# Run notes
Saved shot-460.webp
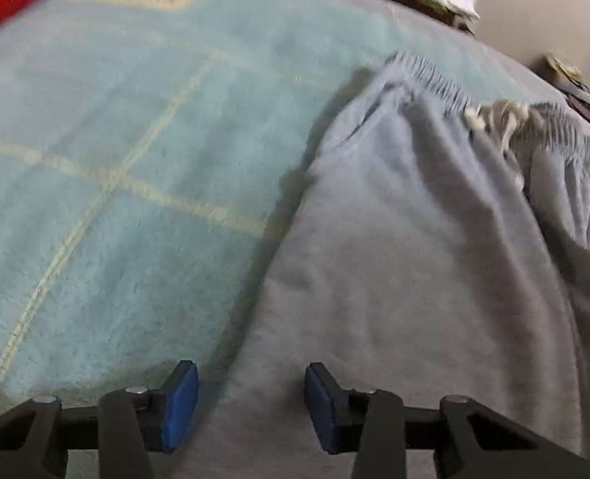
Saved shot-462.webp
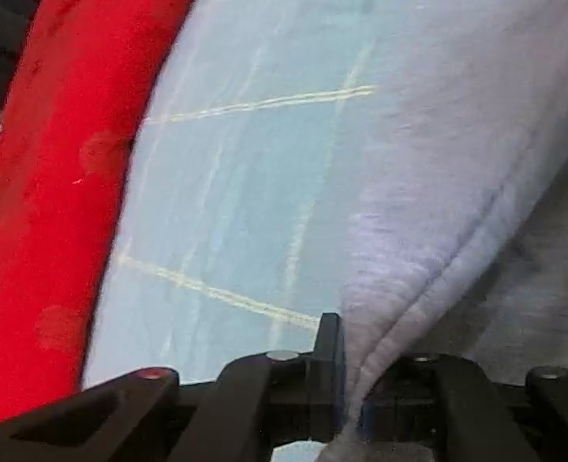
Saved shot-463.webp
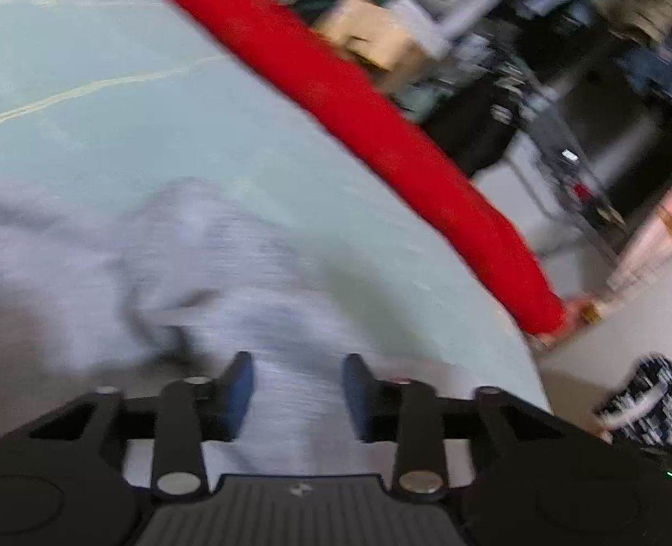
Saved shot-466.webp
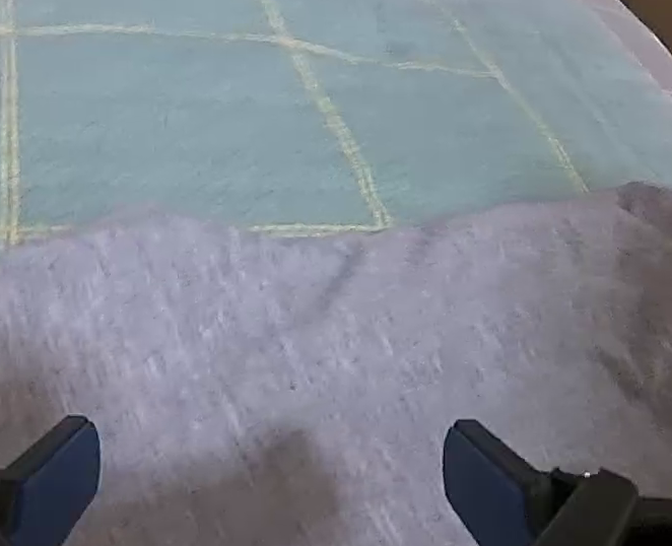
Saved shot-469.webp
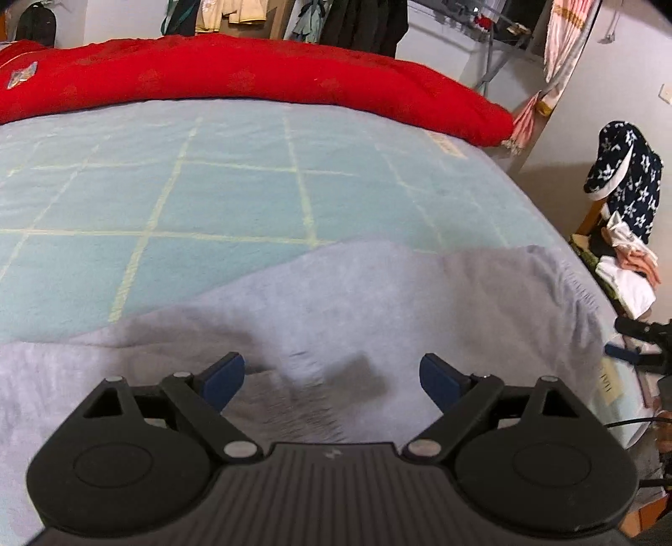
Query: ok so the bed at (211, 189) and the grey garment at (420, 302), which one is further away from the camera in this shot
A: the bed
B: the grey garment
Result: A
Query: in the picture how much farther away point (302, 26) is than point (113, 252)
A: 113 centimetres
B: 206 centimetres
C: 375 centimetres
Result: A
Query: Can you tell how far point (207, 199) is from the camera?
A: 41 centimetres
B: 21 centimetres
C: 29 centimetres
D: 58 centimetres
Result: C
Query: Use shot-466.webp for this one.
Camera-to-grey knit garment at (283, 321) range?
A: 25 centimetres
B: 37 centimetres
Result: A
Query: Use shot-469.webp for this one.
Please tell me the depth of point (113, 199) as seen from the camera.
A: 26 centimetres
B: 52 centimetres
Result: A
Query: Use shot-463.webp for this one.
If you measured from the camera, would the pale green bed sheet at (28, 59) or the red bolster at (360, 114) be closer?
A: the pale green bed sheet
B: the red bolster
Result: A
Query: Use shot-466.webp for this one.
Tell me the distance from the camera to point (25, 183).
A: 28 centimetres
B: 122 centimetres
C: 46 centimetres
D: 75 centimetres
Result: A
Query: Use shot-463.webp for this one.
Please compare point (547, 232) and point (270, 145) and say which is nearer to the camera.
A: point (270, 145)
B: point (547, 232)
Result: A
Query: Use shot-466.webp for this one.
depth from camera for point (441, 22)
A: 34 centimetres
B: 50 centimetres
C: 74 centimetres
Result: B
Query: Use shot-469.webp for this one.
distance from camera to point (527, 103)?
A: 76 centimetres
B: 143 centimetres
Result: B
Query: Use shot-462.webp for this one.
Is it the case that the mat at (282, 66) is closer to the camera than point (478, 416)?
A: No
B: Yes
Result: A
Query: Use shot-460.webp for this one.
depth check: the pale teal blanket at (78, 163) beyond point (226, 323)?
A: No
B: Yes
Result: B
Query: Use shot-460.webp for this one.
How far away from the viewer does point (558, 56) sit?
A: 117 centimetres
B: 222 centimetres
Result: A
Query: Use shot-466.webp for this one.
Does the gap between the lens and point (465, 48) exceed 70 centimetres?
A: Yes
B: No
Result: B
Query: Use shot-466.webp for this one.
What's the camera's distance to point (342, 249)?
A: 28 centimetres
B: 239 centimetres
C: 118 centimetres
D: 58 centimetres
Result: A
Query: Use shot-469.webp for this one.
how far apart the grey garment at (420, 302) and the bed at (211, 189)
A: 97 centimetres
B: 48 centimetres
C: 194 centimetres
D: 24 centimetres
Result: D
